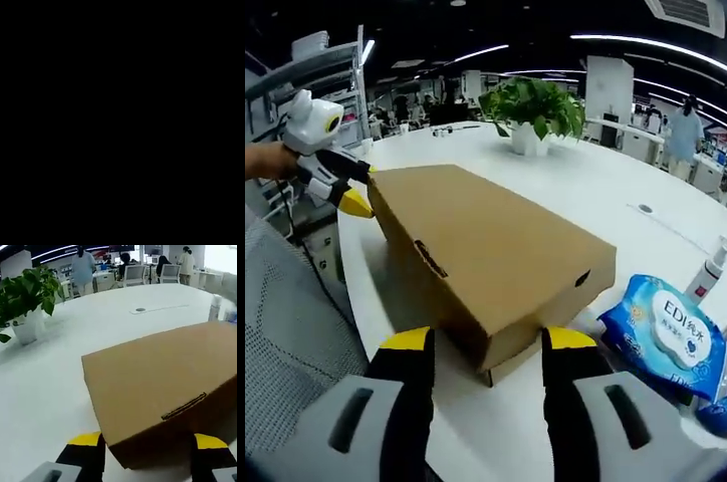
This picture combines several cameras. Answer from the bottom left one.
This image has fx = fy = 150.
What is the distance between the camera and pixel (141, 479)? 14.6 cm.
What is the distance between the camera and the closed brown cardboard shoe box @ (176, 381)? 11.0 cm.
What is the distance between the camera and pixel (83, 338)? 45.5 cm.
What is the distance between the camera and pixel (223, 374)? 10.3 cm.
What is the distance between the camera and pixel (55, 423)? 23.3 cm.
